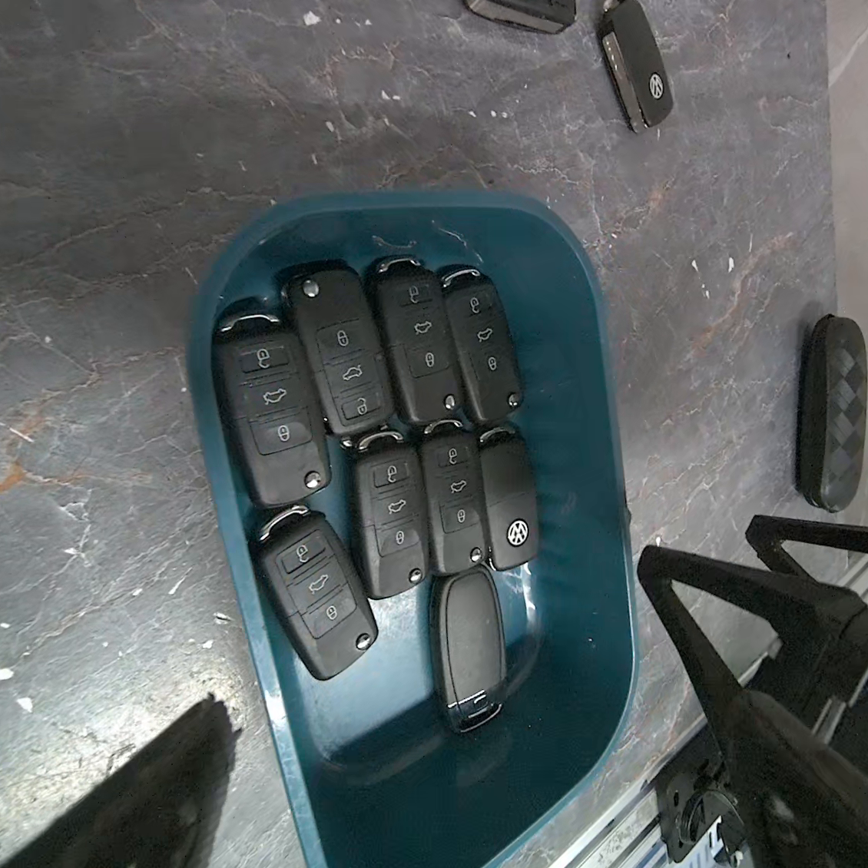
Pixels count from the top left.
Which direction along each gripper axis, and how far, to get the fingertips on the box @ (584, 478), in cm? right: 5.1, down: 4.0, forward: 15.5
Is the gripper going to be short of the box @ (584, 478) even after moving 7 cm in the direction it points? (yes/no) yes
